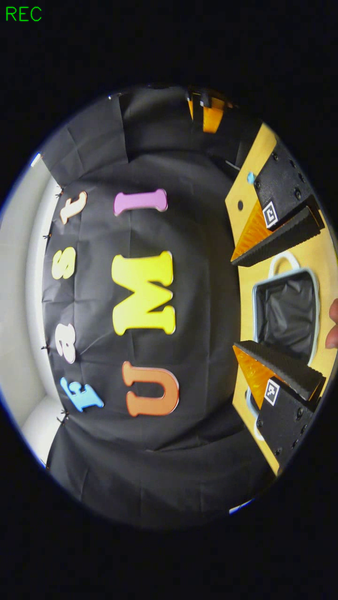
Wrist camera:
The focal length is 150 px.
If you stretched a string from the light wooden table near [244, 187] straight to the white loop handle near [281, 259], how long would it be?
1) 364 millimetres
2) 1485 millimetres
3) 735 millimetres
1
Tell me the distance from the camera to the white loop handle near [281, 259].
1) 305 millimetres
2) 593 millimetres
1
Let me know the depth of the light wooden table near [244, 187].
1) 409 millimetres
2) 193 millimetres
1
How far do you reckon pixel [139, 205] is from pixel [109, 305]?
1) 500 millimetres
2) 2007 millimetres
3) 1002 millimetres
1
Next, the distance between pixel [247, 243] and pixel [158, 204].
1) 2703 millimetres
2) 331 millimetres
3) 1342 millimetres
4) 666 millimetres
4
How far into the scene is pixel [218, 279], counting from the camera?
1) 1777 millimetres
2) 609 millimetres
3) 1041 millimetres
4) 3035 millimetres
2
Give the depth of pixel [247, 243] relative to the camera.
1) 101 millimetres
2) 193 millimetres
1
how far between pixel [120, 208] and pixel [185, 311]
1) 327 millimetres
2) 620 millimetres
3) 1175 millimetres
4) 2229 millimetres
2
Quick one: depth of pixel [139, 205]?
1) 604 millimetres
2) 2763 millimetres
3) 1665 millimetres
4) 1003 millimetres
1
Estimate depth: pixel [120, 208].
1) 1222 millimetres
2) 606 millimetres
2
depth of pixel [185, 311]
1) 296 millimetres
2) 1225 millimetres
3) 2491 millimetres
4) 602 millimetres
4
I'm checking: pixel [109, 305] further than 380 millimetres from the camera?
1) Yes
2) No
1
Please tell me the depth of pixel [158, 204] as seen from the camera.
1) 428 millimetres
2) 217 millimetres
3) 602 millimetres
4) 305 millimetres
3
